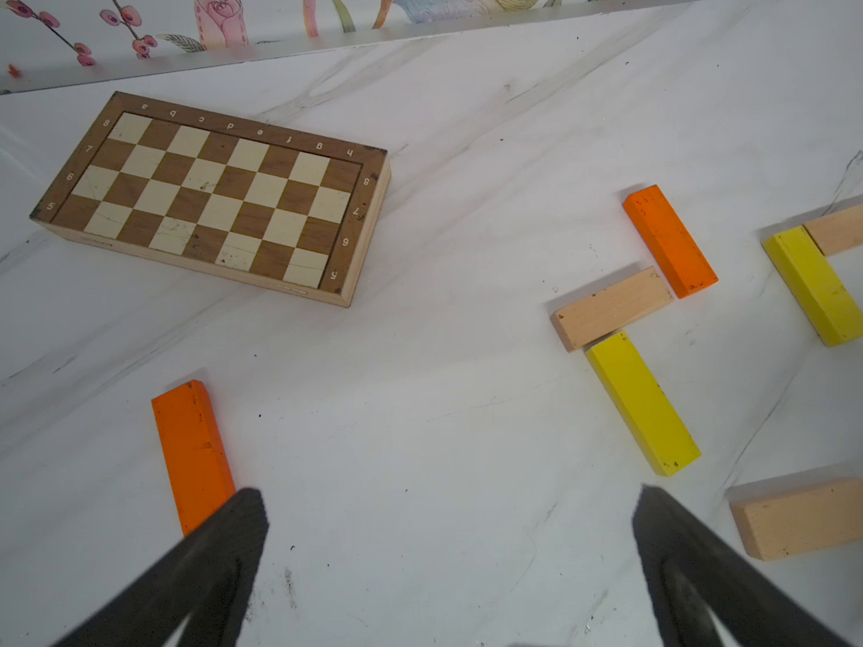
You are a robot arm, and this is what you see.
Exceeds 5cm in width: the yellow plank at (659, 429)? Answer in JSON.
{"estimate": false}
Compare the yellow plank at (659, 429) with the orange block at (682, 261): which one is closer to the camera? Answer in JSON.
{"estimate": "yellow plank"}
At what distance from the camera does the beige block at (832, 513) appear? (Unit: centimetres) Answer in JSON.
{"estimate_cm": 24.5}
